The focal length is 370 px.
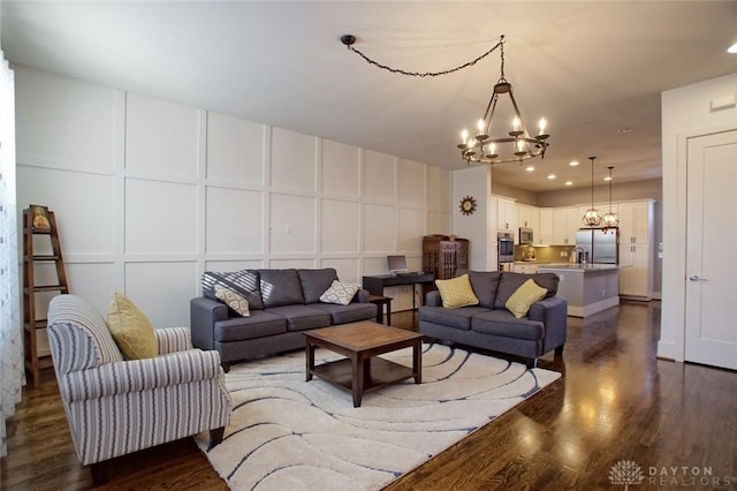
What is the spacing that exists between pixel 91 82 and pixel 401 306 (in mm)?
5348

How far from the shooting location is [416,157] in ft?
22.0

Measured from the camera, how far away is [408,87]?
12.4ft

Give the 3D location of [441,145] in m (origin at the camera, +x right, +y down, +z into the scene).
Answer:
(1.18, -1.60, 5.89)

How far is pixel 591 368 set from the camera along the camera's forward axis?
3.69 m

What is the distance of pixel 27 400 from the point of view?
113 inches

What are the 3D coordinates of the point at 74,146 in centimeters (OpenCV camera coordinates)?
(-299, -100, 371)

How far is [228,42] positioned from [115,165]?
201 centimetres

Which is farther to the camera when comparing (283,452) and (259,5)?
(259,5)

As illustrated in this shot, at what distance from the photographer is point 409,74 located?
3.49 meters

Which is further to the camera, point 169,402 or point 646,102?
point 646,102

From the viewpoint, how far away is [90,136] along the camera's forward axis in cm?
380

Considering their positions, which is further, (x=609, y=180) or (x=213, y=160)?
(x=609, y=180)

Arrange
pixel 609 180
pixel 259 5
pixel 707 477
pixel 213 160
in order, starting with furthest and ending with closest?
pixel 609 180 > pixel 213 160 > pixel 259 5 > pixel 707 477

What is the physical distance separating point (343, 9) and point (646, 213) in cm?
907

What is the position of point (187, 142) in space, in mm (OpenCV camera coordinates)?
(-2183, -1240, 4406)

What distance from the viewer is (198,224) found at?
4.49 m

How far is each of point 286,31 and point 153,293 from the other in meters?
3.16

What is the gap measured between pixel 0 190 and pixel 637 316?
8499 millimetres

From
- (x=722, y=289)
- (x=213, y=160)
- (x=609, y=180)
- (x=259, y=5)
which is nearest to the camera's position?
(x=259, y=5)

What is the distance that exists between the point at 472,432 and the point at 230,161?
4112mm

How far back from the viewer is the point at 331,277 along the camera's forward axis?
16.6 feet

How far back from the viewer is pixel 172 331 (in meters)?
2.84
